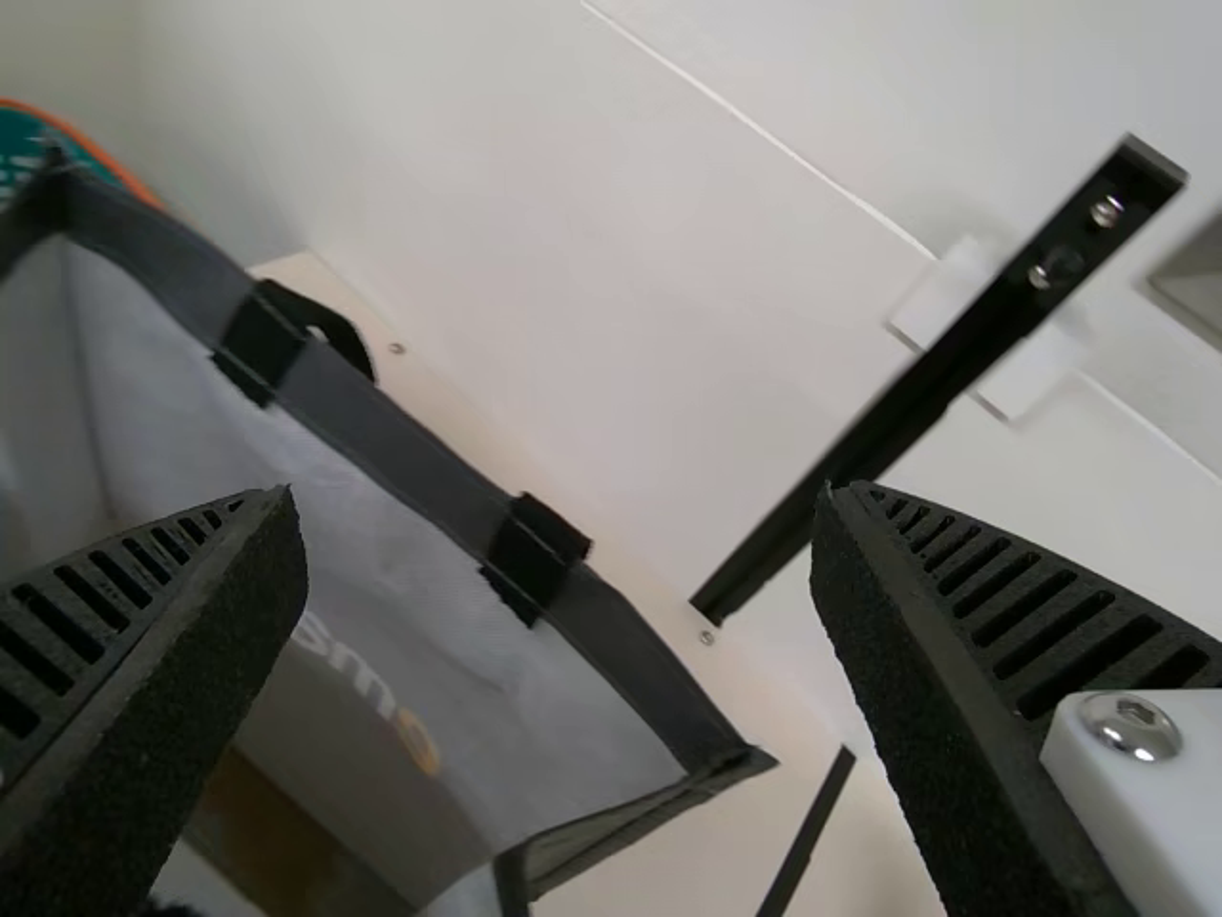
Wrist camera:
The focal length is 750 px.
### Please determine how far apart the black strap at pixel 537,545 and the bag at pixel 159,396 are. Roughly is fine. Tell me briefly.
Close to 16 centimetres.

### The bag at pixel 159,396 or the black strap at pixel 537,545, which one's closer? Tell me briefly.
The black strap, I think.

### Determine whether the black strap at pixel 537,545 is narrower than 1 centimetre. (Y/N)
N

